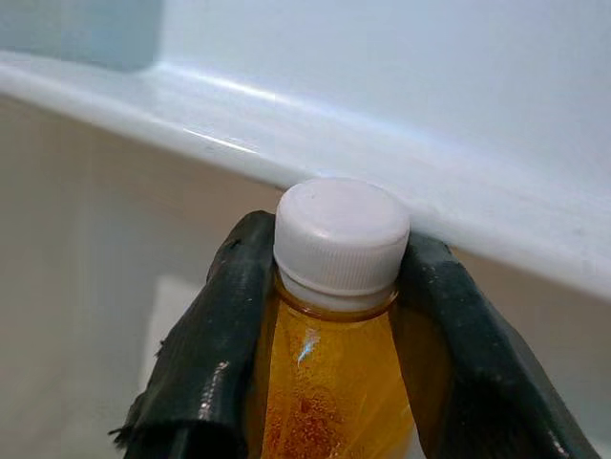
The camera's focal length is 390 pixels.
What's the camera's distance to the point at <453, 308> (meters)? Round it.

roughly 0.06 meters

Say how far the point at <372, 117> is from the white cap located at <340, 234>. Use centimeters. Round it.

roughly 7 centimeters

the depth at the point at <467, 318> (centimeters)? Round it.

roughly 6 centimeters

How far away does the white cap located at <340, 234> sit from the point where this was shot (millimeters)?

roughly 72 millimeters

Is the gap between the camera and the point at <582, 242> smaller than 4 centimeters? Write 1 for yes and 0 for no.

0

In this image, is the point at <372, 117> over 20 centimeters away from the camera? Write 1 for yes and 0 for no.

0

